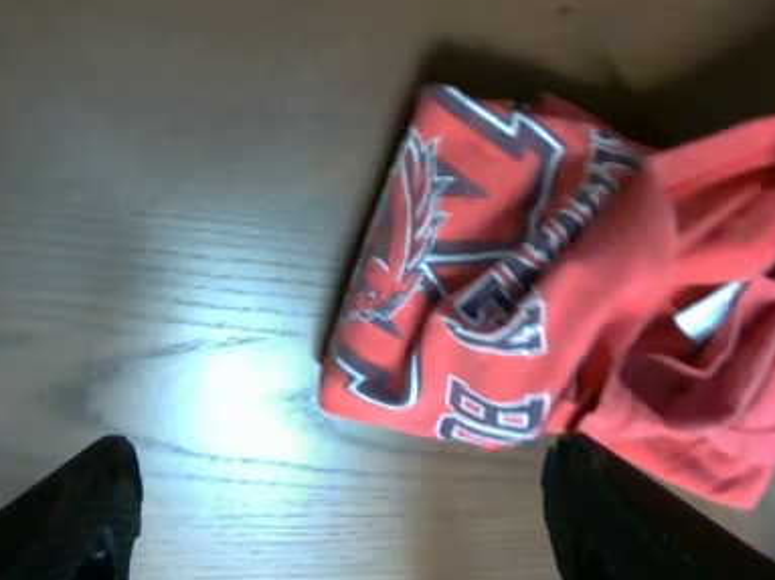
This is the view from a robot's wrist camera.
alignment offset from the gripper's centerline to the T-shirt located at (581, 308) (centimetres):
right by 9, then down by 7
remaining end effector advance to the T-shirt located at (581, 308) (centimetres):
15
